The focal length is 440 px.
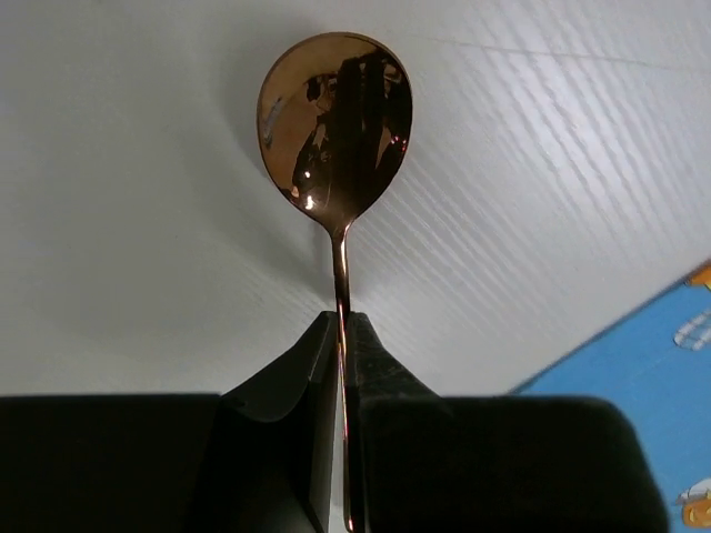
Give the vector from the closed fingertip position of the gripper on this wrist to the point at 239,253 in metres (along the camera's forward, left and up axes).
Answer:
(0.003, 0.036, 0.023)

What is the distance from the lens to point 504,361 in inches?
7.01

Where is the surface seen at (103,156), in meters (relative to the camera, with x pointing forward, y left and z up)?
(0.135, 0.080, 0.037)

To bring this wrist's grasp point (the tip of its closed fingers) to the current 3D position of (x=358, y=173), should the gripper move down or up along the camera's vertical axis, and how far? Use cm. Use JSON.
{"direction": "up", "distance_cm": 4.5}

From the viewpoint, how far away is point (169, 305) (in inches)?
6.36

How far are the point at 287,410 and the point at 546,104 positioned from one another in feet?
0.391

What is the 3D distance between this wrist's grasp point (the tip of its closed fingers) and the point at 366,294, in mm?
17

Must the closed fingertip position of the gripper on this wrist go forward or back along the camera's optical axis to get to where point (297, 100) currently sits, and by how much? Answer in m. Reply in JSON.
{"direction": "back", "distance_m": 0.032}

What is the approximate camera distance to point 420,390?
0.081 metres

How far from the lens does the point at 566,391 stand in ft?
0.613

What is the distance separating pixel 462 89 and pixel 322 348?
3.41 inches

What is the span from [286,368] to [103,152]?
9.6 centimetres

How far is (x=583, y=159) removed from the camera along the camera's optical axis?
0.140 m

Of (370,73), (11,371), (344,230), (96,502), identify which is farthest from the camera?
(11,371)

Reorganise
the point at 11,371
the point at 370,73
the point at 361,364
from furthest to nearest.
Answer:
the point at 11,371 → the point at 370,73 → the point at 361,364

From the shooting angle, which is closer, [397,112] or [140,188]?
[397,112]

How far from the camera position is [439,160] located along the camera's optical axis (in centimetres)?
13.9

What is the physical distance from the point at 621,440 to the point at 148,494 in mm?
34

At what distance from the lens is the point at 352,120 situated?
0.119 metres

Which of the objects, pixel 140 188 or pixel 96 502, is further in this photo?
pixel 140 188

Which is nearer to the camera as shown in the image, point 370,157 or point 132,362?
point 370,157

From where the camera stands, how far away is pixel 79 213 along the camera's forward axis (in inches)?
5.66

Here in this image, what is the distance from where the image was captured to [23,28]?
119 millimetres

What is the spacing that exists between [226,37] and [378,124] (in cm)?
5.0

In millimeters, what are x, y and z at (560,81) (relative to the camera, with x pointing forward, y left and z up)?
(129, -60, 57)

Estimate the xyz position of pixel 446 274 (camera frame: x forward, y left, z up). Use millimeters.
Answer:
(158, -32, -1)

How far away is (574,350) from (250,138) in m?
0.148
